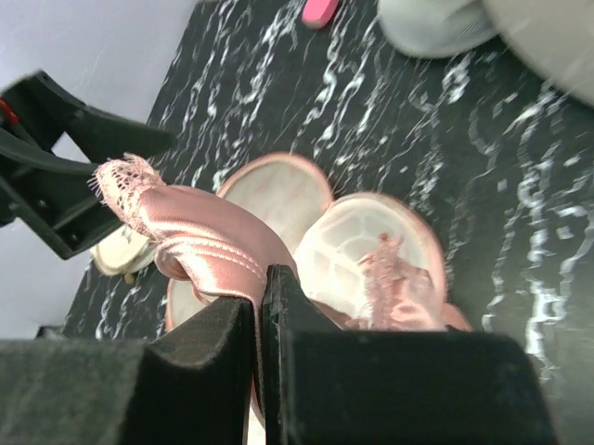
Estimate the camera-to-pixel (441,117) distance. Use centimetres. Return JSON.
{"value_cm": 44.7}
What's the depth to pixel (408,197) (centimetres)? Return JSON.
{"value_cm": 44.0}
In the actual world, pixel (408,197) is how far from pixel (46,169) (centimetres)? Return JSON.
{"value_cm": 33.9}
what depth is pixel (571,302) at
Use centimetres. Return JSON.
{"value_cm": 33.6}
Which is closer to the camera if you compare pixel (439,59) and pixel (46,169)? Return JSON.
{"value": "pixel (46,169)"}
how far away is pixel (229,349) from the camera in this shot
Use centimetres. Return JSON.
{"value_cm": 7.2}
